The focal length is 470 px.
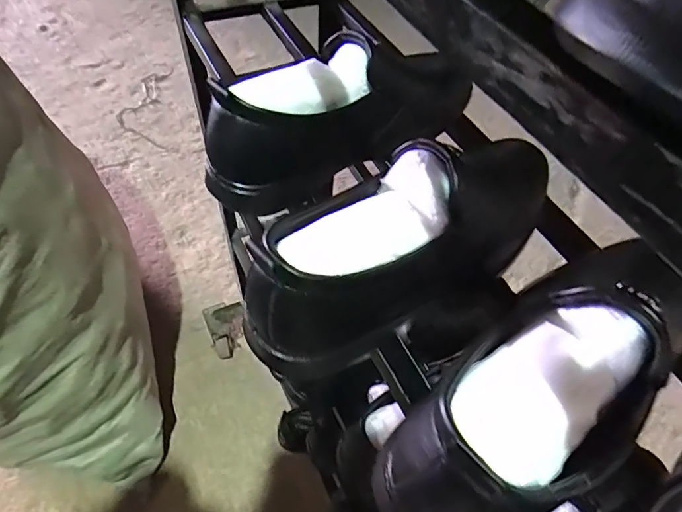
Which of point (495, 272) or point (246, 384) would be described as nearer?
point (495, 272)

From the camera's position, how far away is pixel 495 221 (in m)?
0.33

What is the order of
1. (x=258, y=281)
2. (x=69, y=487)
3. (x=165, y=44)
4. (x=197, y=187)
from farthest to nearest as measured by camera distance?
(x=165, y=44) > (x=197, y=187) > (x=69, y=487) > (x=258, y=281)

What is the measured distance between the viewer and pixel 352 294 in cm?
27.8

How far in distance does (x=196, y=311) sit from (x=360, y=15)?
3.069 ft

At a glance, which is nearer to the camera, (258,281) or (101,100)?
(258,281)

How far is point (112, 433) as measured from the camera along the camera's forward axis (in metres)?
0.95

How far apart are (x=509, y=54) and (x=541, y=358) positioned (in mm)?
164

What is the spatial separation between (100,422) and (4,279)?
39.2cm

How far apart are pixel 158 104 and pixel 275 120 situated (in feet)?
5.83

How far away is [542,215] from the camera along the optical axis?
1.318 feet

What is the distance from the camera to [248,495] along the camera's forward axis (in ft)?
3.50

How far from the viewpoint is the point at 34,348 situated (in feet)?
2.39

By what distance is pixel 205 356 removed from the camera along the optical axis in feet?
4.17

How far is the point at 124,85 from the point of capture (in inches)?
78.88

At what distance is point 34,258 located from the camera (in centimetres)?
69.0

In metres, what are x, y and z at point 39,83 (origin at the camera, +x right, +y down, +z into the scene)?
(-1.224, -0.698, 1.909)

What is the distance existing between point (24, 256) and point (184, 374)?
0.65 metres

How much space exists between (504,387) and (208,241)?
1.36 meters

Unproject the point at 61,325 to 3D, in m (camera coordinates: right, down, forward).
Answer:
(-0.451, 0.113, 0.760)

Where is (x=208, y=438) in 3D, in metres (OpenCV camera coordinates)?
(-0.320, 0.440, 1.137)

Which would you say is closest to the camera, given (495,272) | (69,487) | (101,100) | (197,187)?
(495,272)

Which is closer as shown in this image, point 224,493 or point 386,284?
point 386,284
